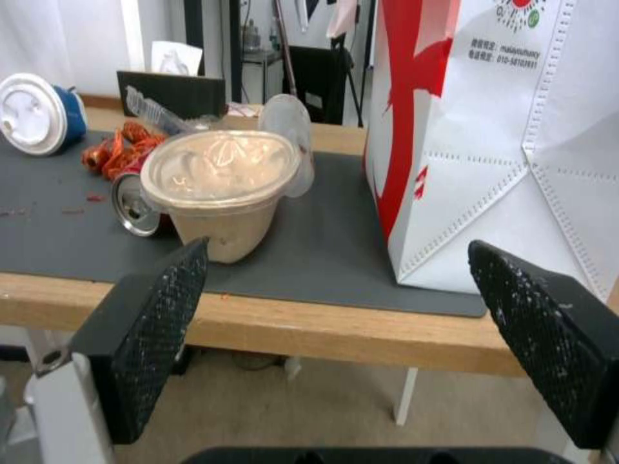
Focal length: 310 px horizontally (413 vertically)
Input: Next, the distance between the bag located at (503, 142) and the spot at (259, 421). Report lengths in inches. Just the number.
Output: 44.6
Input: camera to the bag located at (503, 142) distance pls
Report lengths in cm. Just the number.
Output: 24.4
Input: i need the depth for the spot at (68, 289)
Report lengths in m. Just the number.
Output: 0.263
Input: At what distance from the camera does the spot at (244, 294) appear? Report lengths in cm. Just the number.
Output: 27.0
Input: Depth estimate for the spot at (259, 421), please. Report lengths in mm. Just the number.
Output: 1152
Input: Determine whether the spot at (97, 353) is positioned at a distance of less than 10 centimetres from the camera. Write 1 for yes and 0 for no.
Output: 1
